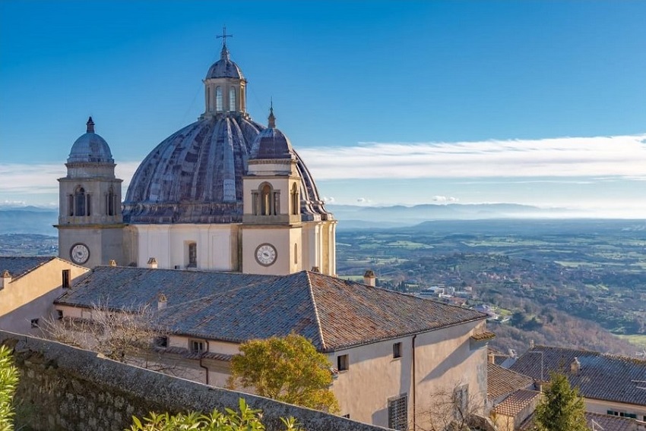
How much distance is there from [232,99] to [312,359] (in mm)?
35226

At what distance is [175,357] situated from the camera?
28.9m

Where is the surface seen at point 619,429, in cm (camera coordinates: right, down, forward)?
(1580, 1146, 4003)

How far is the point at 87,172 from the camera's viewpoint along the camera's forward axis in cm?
4862

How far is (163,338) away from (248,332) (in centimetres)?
437

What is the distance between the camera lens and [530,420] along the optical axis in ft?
124

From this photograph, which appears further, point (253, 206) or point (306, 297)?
point (253, 206)

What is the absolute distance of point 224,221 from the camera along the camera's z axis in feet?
156

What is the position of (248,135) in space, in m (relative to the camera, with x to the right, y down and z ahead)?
(-5.18, -5.61, 52.47)

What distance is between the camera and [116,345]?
2795 centimetres

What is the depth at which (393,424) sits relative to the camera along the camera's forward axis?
28250 millimetres

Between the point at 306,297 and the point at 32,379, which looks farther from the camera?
the point at 306,297

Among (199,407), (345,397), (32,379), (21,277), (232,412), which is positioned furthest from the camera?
(21,277)

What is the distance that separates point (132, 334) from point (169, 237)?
66.9 ft

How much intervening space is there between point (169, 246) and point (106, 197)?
17.5ft

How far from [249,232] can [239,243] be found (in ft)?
8.15

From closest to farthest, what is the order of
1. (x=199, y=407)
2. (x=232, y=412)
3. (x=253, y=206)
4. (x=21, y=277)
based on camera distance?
(x=232, y=412)
(x=199, y=407)
(x=21, y=277)
(x=253, y=206)

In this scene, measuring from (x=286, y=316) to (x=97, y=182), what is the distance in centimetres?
2514

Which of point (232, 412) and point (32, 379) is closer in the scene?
point (232, 412)

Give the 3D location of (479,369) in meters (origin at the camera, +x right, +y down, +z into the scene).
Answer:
(7.20, 7.09, 34.56)

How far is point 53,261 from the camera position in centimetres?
3803

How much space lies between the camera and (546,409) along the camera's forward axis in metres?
29.3

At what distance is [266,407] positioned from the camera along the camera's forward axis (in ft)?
42.8
